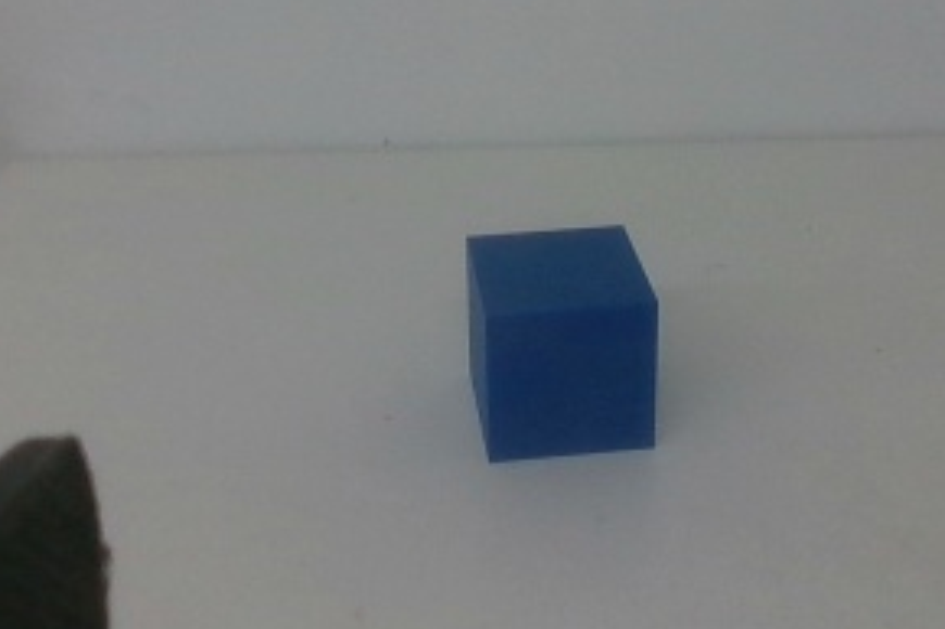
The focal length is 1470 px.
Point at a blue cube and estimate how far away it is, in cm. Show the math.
Location: (558, 285)
Edge pixels: (556, 233), (572, 454)
Apparent span = √((572 − 556)² + (454 − 233)²) = 222 px
Real span ≈ 7.0 cm
Depth = focal length × real span ÷ apparent span = 1470 × 7.0 ÷ 222 = 46.4 cm
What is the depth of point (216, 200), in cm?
63.1
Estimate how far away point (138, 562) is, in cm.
41.7
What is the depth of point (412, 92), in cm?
65.4
